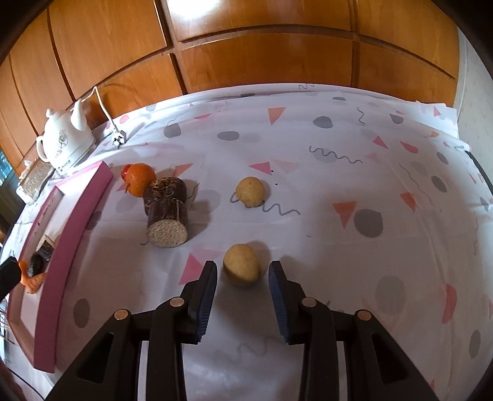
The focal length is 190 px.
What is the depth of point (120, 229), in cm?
17.6
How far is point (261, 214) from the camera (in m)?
0.165
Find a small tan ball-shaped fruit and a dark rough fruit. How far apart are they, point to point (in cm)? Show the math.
Small tan ball-shaped fruit: at (250, 191), depth ~ 16.3 cm
Dark rough fruit: at (170, 187), depth ~ 17.5 cm
Difference across the image ~ 7.8 cm
Depth difference = 17.5 - 16.3 = 1.2 cm
Distance = sqrt(difference across the image**2 + depth difference**2) = sqrt(7.8**2 + 1.2**2) = 7.9 cm
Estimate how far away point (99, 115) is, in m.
0.391
